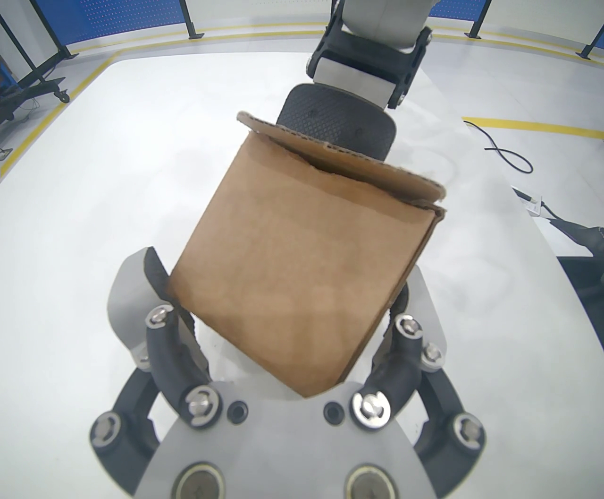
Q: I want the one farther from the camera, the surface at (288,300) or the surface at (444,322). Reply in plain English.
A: The surface at (444,322) is the farther one.
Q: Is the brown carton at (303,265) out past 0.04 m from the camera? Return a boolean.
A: True
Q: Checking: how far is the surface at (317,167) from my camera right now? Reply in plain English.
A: It's roughly 0.092 m from the lens.
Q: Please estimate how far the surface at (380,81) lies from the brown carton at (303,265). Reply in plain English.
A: Looks like 0.108 m.
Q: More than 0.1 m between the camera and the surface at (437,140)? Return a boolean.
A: True
